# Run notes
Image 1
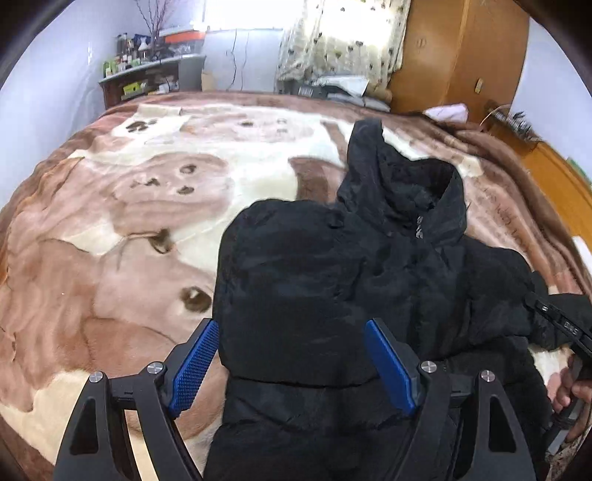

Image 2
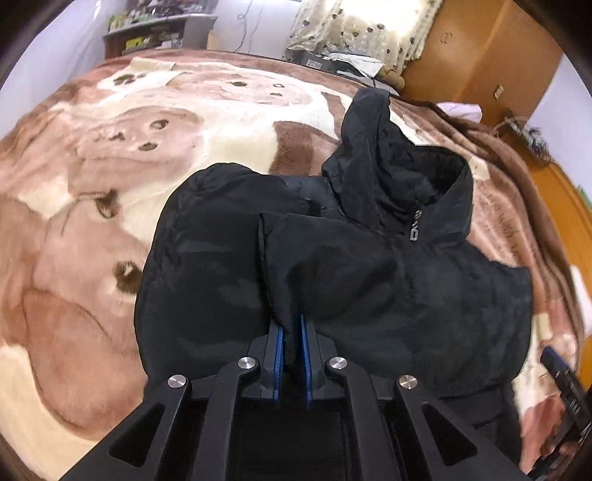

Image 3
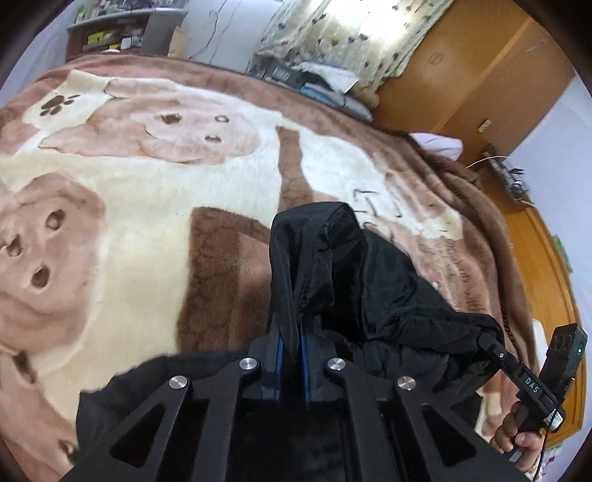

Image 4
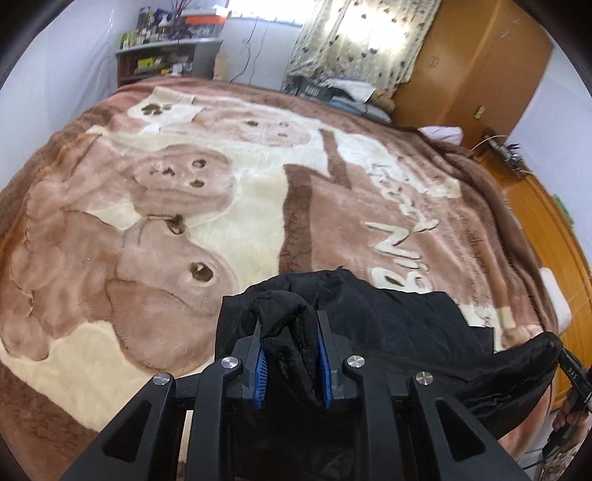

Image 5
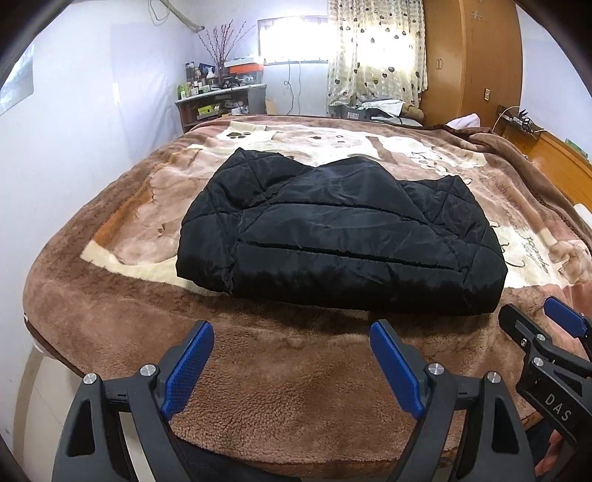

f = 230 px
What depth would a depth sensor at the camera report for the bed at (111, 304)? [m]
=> 0.301 metres.
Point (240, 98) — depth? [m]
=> 1.614 metres.
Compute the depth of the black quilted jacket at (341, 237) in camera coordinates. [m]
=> 0.239 metres.
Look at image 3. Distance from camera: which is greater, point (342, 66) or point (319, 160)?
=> Point (342, 66).
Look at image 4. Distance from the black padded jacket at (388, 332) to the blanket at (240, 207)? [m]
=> 0.336 metres.
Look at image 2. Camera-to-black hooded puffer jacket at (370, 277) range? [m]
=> 0.147 metres.
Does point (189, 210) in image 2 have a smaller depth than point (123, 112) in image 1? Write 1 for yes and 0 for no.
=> 1
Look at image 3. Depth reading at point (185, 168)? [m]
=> 0.305 metres.
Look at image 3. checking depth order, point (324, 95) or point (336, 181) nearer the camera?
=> Point (336, 181).
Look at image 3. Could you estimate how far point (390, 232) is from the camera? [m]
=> 0.459 metres.
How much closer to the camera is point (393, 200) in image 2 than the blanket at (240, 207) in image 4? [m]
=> 0.175 metres.
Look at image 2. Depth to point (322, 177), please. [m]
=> 0.268 metres.
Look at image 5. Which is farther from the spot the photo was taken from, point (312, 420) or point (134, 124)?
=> Point (134, 124).
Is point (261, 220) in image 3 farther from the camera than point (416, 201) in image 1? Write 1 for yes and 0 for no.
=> 0
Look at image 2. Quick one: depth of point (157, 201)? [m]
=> 0.221 metres.
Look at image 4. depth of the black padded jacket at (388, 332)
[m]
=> 0.269 metres.
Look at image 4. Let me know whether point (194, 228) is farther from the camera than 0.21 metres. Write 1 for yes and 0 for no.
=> 1
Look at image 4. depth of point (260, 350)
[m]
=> 0.089 metres.
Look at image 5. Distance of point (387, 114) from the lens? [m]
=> 1.517 metres.
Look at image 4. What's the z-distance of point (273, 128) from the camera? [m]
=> 0.661 metres.
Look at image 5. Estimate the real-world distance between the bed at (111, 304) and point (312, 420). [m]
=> 0.369 metres.
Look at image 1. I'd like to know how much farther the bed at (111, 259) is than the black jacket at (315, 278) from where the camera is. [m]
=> 0.036 metres.
